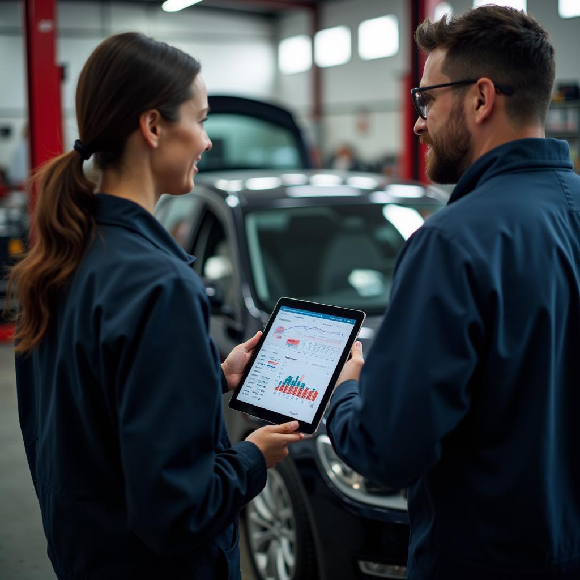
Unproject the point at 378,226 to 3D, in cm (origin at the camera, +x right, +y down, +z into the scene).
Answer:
(47, -33, 372)

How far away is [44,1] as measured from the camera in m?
6.43

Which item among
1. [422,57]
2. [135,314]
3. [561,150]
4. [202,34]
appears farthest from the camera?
[202,34]

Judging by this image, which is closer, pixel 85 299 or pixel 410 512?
pixel 85 299

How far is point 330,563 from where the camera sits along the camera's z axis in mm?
2375

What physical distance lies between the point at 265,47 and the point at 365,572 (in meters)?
18.4

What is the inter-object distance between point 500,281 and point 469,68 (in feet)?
1.40

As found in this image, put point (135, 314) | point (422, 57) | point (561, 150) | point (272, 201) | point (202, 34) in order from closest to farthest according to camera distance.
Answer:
point (135, 314) → point (561, 150) → point (272, 201) → point (422, 57) → point (202, 34)

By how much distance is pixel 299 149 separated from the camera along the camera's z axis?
532cm

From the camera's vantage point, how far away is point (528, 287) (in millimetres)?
1161

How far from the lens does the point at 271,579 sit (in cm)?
271

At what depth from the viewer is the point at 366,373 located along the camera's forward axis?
121 cm

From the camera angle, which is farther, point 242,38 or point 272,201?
point 242,38

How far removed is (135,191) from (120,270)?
0.18 metres

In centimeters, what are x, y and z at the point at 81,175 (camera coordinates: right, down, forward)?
(-36, -20, 123)

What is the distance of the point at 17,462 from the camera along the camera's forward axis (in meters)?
4.21

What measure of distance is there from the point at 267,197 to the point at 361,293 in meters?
0.68

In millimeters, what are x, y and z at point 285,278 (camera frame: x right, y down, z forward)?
(-23, -56, 3430)

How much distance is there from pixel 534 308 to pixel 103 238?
0.72m

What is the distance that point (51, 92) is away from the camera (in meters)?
6.48

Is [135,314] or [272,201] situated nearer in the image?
[135,314]

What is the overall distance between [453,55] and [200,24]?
58.9 feet

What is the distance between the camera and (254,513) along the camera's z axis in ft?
9.32
